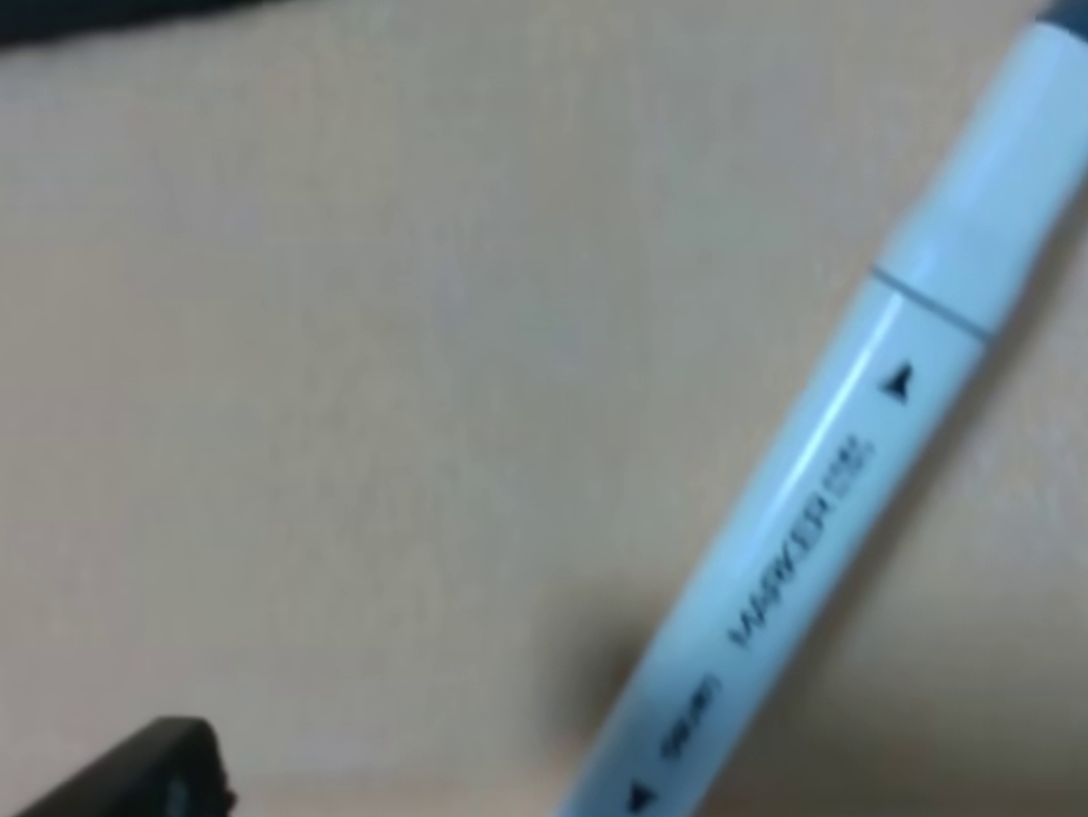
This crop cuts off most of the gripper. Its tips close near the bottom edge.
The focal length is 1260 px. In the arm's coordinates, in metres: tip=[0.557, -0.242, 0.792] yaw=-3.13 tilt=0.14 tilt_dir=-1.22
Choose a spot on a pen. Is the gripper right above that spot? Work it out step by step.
Pen: pixel (933, 301)
Going straight down, the gripper lands at: (712, 657)
Error right in the image: about 0.026 m
Error up in the image: about 0.044 m
Image right, in the arm's axes = (cos(yaw), sin(yaw)) = (cos(-3.13), sin(-3.13)) = (-1.000, -0.012)
Image up, in the arm's axes = (-sin(yaw), cos(yaw)) = (0.012, -1.000)
Move = error right * image right + error up * image up = 0.026 * (-1.000, -0.012) + 0.044 * (0.012, -1.000) = (-0.025, -0.044) m
Target = tip + move = (0.557, -0.242) + (-0.025, -0.044) = (0.532, -0.286) m
Distance to move = sqrt((-0.025)^2 + (-0.044)^2) = 0.051 m
Lined up (within 0.02 m)? 0.051 >= 0.02, so no
